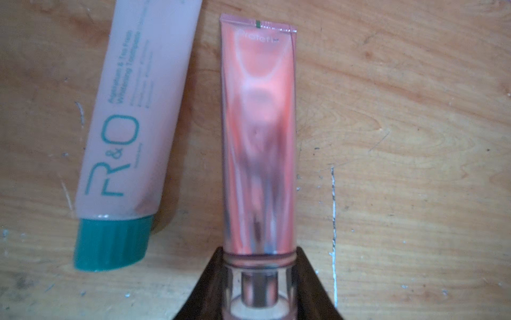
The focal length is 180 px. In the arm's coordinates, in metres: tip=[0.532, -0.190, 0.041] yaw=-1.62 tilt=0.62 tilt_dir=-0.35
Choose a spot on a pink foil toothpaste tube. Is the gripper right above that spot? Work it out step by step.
Pink foil toothpaste tube: at (270, 220)
Spot straight below the gripper: (257, 257)
Error right in the image ~ 0.006 m
Error up in the image ~ 0.018 m
Image right, in the arm's axes = (cos(yaw), sin(yaw)) = (cos(-1.62), sin(-1.62)) = (-0.049, -0.999)
Image up, in the arm's axes = (-sin(yaw), cos(yaw)) = (0.999, -0.049)
Move = error right * image right + error up * image up = 0.006 * (-0.049, -0.999) + 0.018 * (0.999, -0.049) = (0.018, -0.007) m
New position = tip + move = (0.532, -0.190) + (0.018, -0.007) = (0.550, -0.197) m
Length of the move = sqrt(0.018**2 + (-0.007)**2) = 0.019 m
Lined up (within 0.02 m)? 0.019 < 0.02, so yes
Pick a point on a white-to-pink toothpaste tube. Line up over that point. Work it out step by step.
White-to-pink toothpaste tube: at (139, 97)
Spot straight below the gripper: (257, 257)
Error right in the image ~ -0.061 m
Error up in the image ~ 0.077 m
Image right, in the arm's axes = (cos(yaw), sin(yaw)) = (cos(-1.62), sin(-1.62)) = (-0.049, -0.999)
Image up, in the arm's axes = (-sin(yaw), cos(yaw)) = (0.999, -0.049)
Move = error right * image right + error up * image up = -0.061 * (-0.049, -0.999) + 0.077 * (0.999, -0.049) = (0.080, 0.057) m
New position = tip + move = (0.532, -0.190) + (0.080, 0.057) = (0.612, -0.133) m
Length of the move = sqrt(0.080**2 + 0.057**2) = 0.098 m
Lined up before the move (within 0.02 m)? 0.098 >= 0.02, so no
